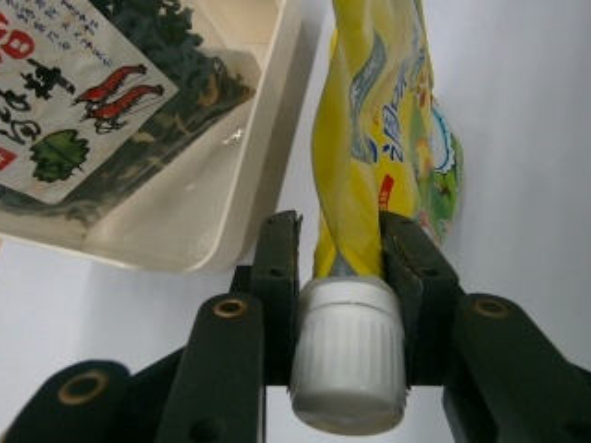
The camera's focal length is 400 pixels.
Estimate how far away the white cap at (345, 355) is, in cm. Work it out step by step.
Real size ≈ 2.0 cm
Edge pixels: (296, 355), (403, 355)
Apparent size = 403 − 296 = 107 px
Distance from the camera = focal length × real size / apparent size = 400 × 2.0 / 107 = 7.5 cm
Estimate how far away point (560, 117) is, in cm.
24.1
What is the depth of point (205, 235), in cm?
28.8
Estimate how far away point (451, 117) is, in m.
0.261
